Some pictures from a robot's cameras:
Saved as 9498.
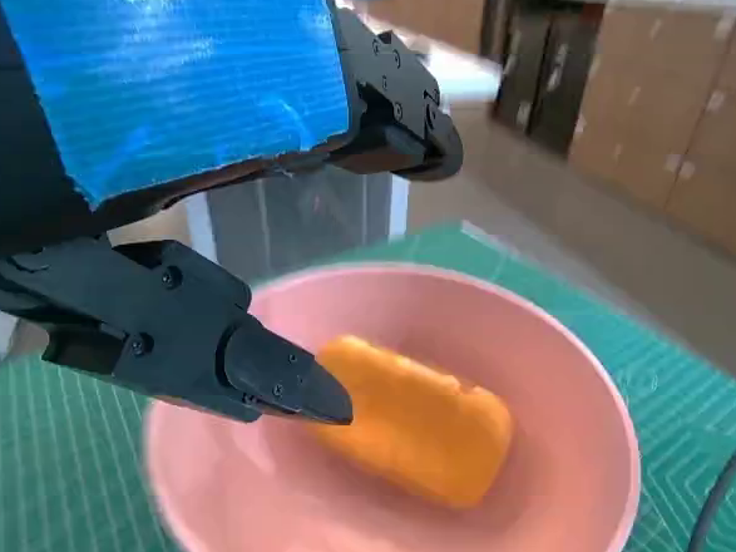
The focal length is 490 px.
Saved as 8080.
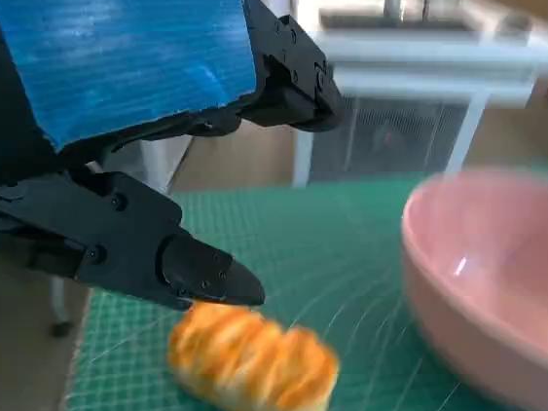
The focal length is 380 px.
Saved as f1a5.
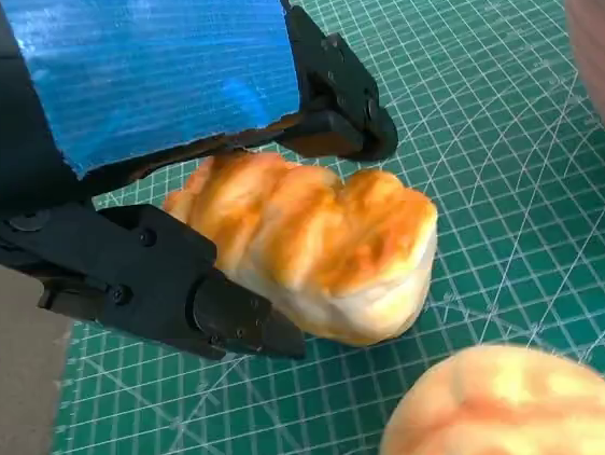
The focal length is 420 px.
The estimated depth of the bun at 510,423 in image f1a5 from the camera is 9 centimeters.
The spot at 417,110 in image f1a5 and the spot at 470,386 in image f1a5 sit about 15 centimeters from each other.
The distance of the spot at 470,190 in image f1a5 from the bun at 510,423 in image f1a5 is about 11 centimeters.
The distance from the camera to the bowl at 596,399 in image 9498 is 21 centimeters.
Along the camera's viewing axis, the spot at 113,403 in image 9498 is 31 centimeters out.
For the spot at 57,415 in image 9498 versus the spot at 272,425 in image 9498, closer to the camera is the spot at 272,425 in image 9498.
